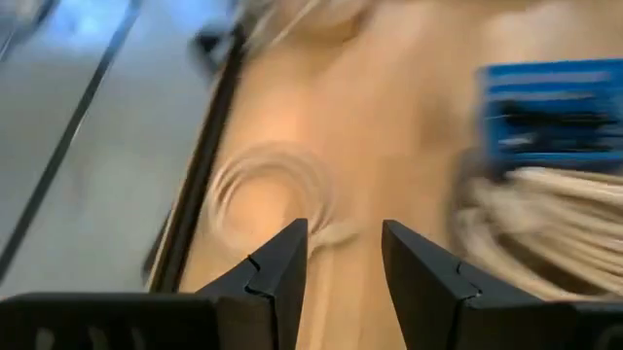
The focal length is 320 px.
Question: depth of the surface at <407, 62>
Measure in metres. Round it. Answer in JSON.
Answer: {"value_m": 0.42}

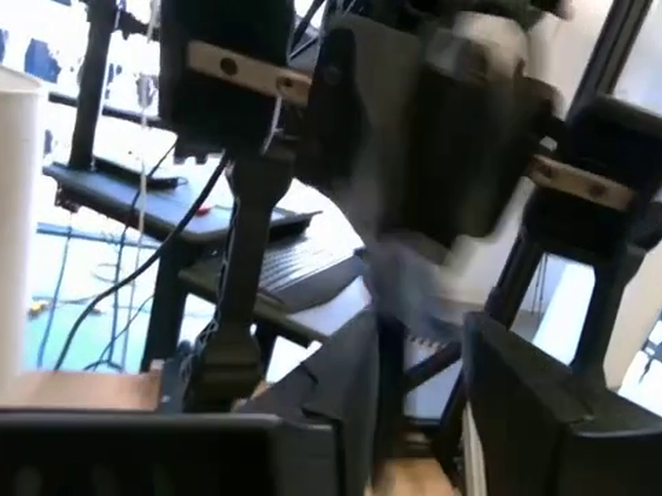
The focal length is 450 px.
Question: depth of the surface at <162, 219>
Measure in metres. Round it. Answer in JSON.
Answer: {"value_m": 0.95}

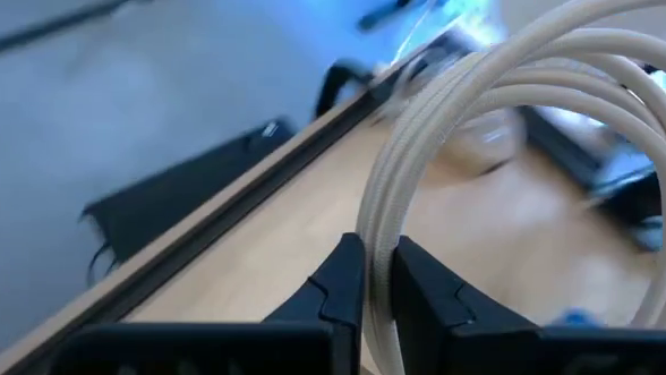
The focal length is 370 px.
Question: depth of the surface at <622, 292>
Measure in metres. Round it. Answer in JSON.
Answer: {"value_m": 0.46}

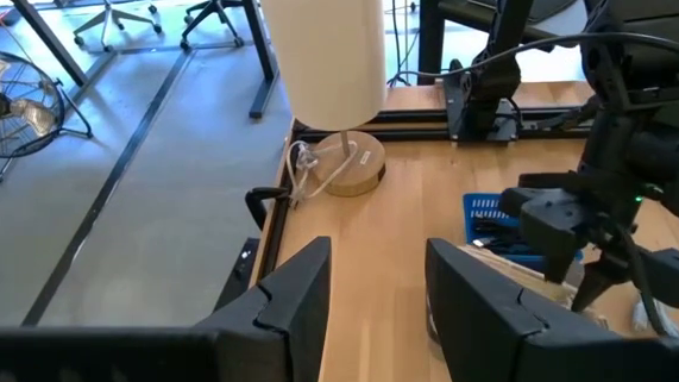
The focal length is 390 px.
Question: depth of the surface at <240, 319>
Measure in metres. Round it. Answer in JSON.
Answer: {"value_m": 0.06}

